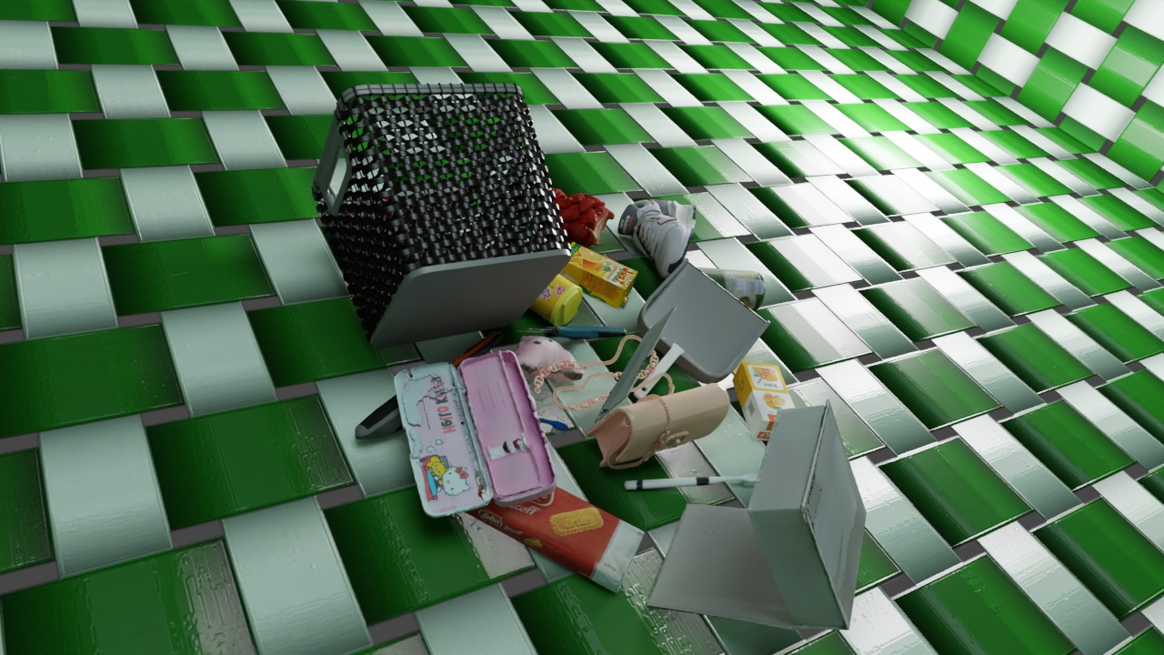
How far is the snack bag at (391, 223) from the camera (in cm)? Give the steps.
Opposite edges: (343, 207), (434, 239)
Real size ≈ 14.6 cm
Apparent size = √((434 - 343)² + (239 - 207)²) = 96 px
Focal length ≈ 830 px
Depth = focal length × real size / apparent size = 830 × 14.6 / 96 = 126.2 cm
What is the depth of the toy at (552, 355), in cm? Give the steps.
Opposite edges: (514, 352), (581, 369)
Real size ≈ 9.3 cm
Apparent size = √((581 - 514)² + (369 - 352)²) = 69 px
Depth = focal length × real size / apparent size = 830 × 9.3 / 69 = 111.9 cm
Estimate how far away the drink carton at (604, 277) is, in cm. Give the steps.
Opposite edges: (568, 262), (630, 292)
Real size ≈ 10.8 cm
Apparent size = √((630 - 568)² + (292 - 262)²) = 69 px
Depth = focal length × real size / apparent size = 830 × 10.8 / 69 = 129.9 cm
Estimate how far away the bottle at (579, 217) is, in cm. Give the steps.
Opposite edges: (558, 214), (613, 214)
Real size ≈ 9.1 cm
Apparent size = 613 - 558 = 55 px
Depth = focal length × real size / apparent size = 830 × 9.1 / 55 = 137.3 cm
